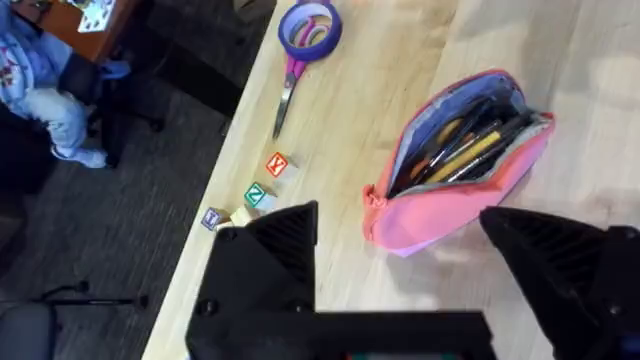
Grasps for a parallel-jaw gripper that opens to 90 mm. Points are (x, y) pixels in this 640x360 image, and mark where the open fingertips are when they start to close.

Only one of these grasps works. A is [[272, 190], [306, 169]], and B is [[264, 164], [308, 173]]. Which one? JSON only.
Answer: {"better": "B", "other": "slips"}

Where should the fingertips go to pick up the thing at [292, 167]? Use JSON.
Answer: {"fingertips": [[274, 182], [297, 155]]}

